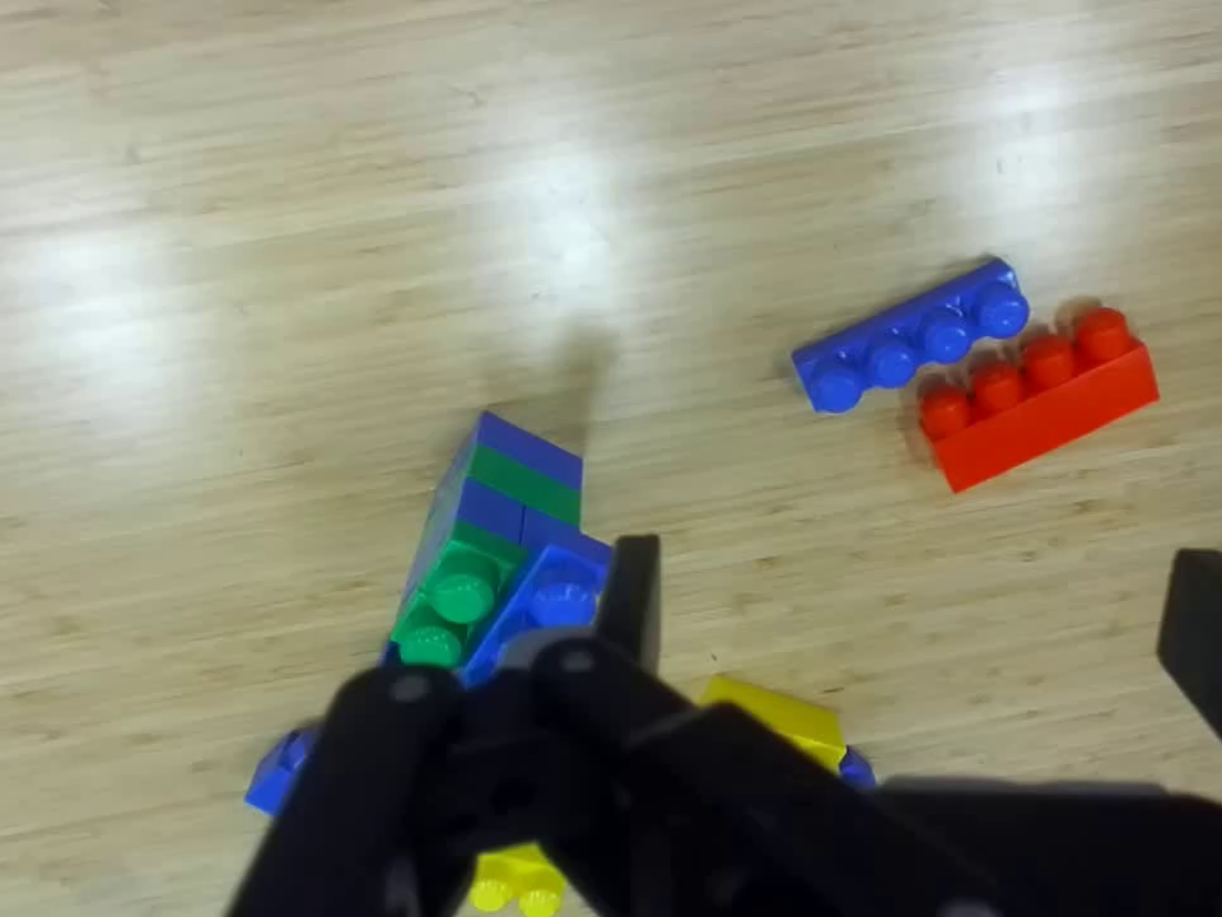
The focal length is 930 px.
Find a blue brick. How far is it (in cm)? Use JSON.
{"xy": [913, 339], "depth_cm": 49.9}
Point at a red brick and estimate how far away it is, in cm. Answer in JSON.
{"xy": [1041, 414], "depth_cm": 52.5}
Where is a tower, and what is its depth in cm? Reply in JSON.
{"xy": [530, 483], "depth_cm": 47.7}
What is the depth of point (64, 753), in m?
0.592
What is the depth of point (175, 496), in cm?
51.8
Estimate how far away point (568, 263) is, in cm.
48.2
